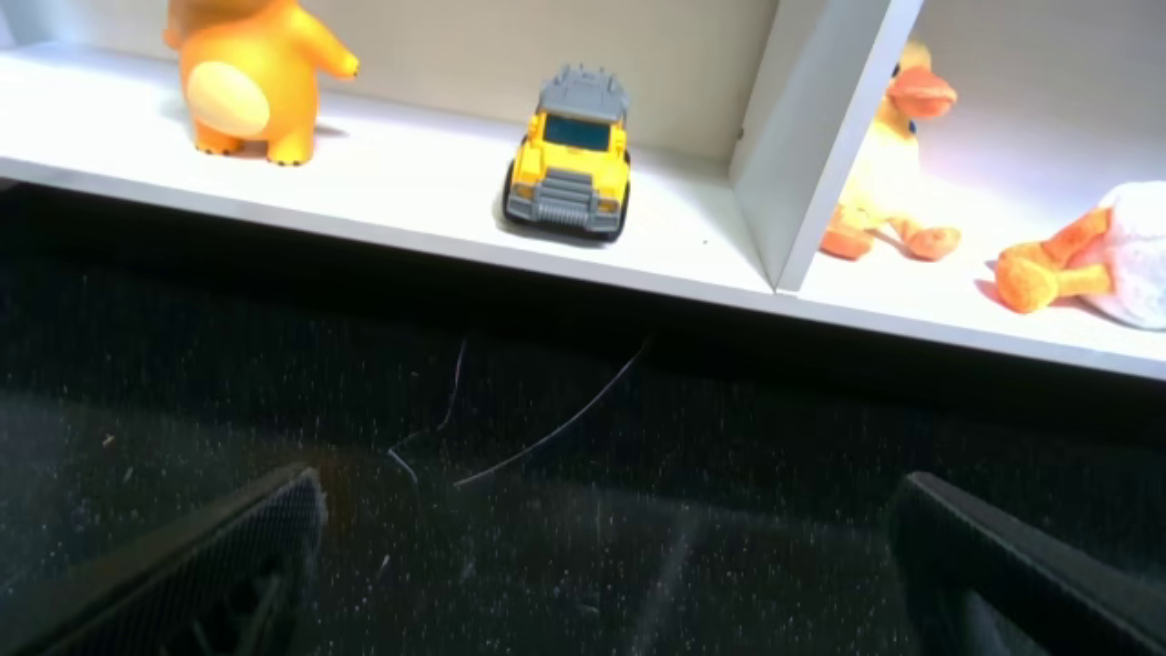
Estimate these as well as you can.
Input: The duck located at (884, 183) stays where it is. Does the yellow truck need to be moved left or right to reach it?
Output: right
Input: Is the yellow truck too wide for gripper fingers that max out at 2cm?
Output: yes
